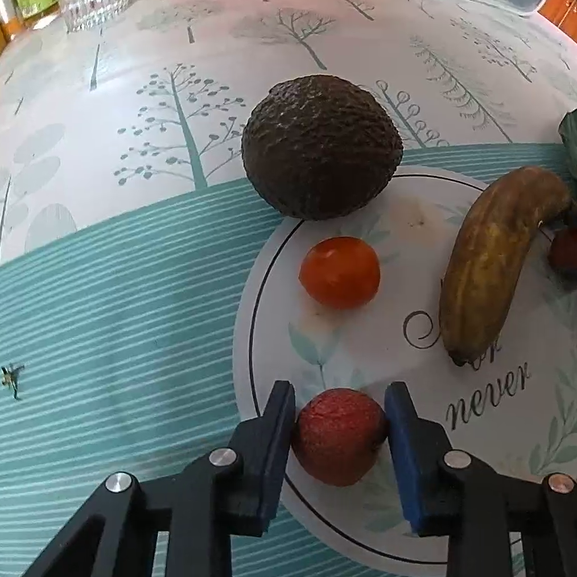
Operator: If the browned banana were shoved to the left across the picture, would it head toward the middle or the edge?
Robot: the middle
Operator: After turning the image a quarter turn clockwise, would the browned banana sit above or below the dark avocado?
Robot: below
Operator: If someone viewed this photo upside down, would the dark avocado look higher than the red lychee to them?
Robot: no
